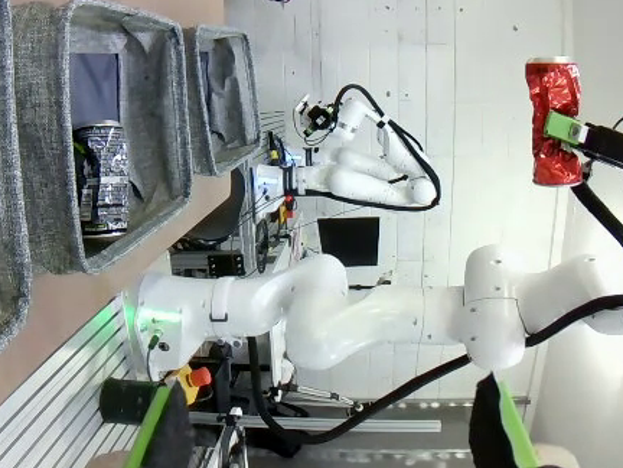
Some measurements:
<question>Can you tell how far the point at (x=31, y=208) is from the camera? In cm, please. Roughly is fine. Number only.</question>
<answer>36</answer>
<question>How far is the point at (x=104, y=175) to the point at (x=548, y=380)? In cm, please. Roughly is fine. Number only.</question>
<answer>380</answer>
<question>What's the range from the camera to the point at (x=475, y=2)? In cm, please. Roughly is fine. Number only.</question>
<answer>331</answer>
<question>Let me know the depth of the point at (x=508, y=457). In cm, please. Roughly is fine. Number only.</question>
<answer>10</answer>
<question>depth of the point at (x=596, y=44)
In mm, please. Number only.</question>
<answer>2833</answer>
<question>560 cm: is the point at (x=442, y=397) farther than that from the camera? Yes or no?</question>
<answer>No</answer>
